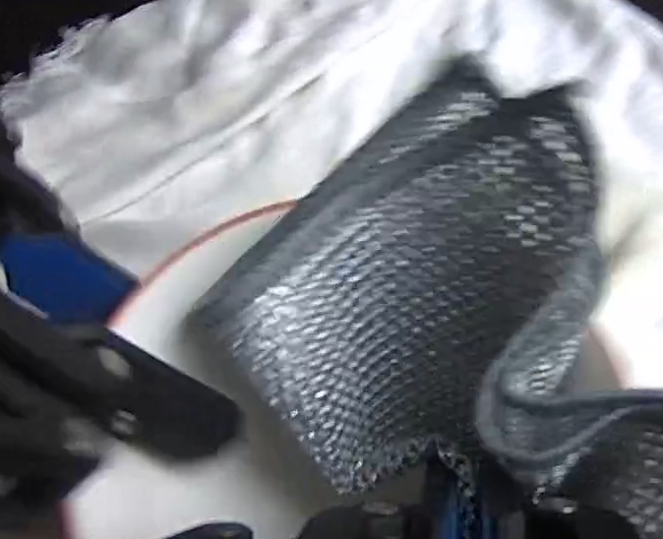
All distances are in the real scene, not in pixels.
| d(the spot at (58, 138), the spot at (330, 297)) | 17.0 cm |
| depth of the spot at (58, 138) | 26.0 cm |
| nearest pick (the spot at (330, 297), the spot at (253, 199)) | The spot at (330, 297) |
